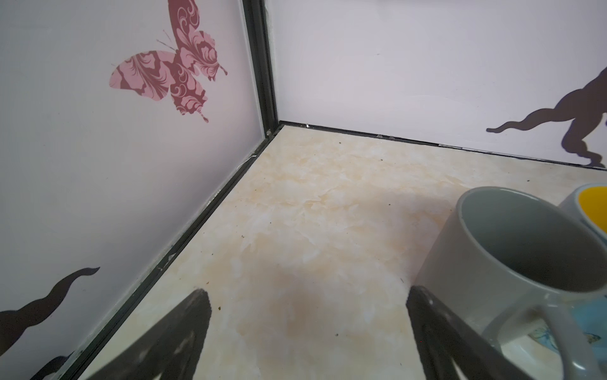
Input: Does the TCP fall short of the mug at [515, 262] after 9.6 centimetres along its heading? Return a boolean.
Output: False
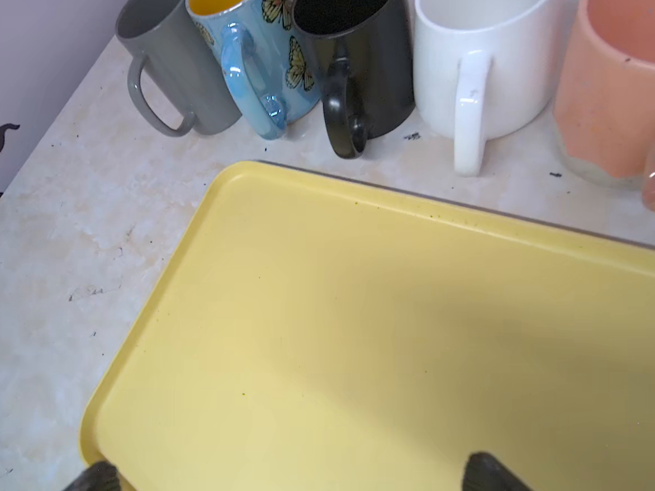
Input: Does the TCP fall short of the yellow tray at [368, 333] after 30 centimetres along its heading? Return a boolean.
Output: False
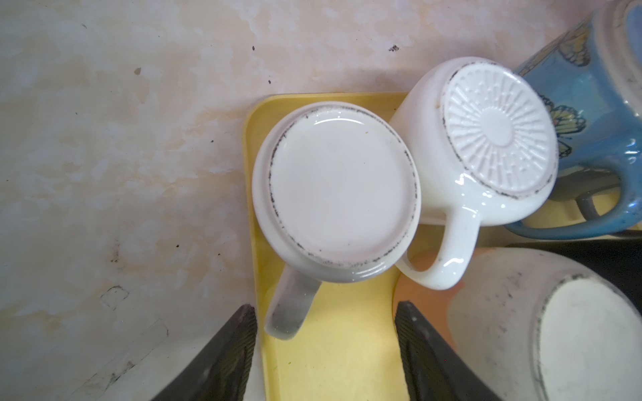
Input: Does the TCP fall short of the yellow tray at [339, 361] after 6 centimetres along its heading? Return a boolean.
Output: False
